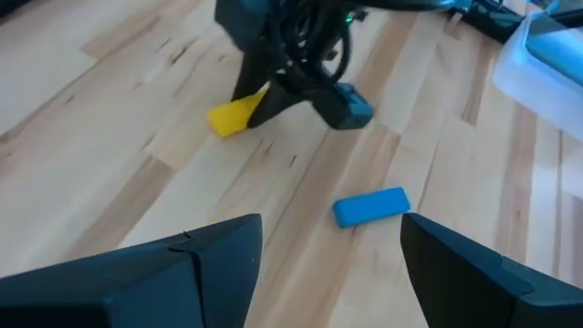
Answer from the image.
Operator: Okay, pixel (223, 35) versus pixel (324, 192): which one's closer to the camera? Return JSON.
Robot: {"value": "pixel (324, 192)"}
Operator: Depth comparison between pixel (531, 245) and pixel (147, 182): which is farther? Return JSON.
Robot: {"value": "pixel (531, 245)"}
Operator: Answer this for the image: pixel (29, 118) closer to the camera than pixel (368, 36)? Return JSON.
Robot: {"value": true}
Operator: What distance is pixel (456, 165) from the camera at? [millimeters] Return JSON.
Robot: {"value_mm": 396}
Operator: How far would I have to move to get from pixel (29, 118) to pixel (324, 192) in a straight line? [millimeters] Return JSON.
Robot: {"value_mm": 266}
